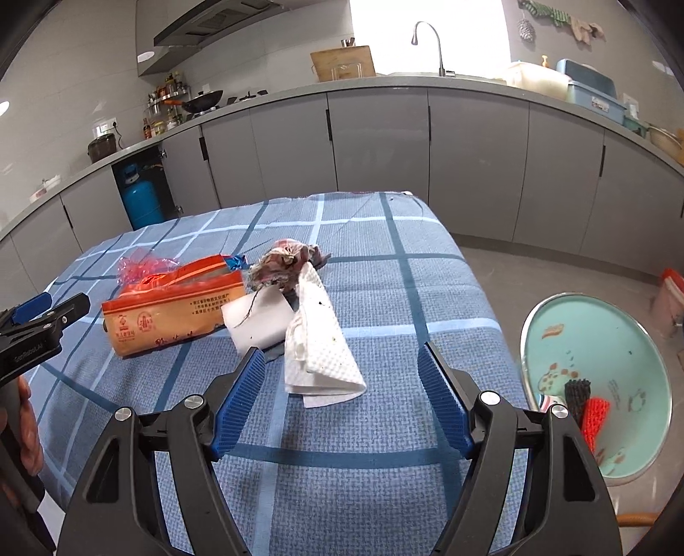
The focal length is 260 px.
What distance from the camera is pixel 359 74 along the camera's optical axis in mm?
1128

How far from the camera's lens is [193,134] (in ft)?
4.031

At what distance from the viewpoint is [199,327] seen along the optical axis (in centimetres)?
21.4

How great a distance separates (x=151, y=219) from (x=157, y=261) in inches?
66.35

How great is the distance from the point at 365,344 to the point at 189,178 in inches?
69.24

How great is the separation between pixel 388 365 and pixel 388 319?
45mm

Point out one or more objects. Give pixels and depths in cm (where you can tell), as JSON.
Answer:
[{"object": "crumpled patterned rag", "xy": [287, 261], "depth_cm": 20.5}, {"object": "white sponge block", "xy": [257, 318], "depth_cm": 19.4}, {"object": "white paper towel", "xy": [319, 350], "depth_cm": 15.5}, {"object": "teal basin", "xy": [599, 338]}]

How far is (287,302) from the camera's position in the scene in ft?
0.693

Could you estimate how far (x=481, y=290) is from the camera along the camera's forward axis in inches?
9.24

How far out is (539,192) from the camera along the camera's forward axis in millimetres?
837

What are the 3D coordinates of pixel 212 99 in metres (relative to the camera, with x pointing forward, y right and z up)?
(1.320, -0.852, 1.223)

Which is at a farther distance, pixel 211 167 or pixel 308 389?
pixel 211 167

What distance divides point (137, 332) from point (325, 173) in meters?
1.128

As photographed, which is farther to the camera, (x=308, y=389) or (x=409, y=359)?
(x=409, y=359)

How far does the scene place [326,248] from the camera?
316 mm

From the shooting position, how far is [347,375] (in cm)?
15.7

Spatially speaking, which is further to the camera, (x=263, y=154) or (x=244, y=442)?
(x=263, y=154)

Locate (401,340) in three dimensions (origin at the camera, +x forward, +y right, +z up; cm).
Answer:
(19.7, 4.8, -4.6)
